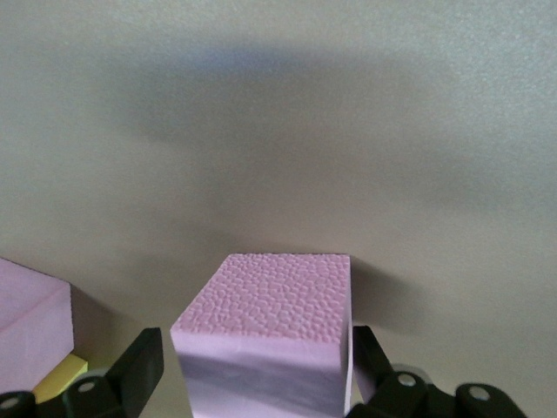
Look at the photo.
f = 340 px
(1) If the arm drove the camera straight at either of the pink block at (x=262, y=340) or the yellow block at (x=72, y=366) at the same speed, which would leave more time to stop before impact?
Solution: the yellow block
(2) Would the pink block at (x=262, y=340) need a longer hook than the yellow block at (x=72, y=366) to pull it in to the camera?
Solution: no
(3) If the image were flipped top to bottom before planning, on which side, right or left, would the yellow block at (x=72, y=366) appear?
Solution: left
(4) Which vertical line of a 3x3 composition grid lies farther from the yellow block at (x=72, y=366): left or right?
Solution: right
